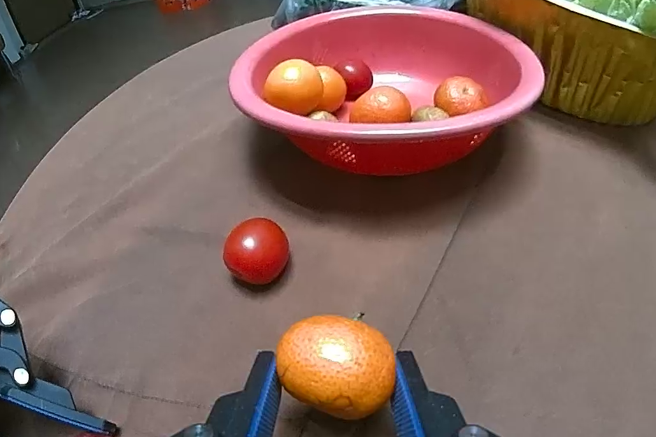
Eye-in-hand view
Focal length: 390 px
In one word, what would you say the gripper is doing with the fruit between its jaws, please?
Grasping
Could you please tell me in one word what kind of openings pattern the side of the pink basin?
Holes
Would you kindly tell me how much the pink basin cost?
Can't tell from the photo
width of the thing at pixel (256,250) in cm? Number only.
3.2
